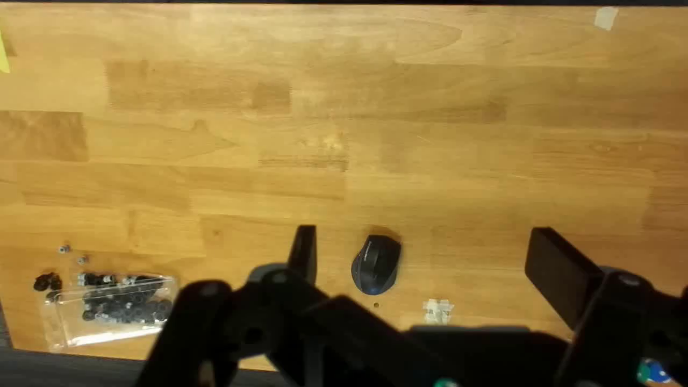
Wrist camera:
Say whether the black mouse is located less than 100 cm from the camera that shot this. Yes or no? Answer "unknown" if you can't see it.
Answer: Yes.
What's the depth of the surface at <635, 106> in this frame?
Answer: 51.6 cm.
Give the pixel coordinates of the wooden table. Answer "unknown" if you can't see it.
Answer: <322, 135>
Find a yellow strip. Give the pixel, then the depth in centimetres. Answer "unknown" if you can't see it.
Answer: <0, 55>, 57.7 cm
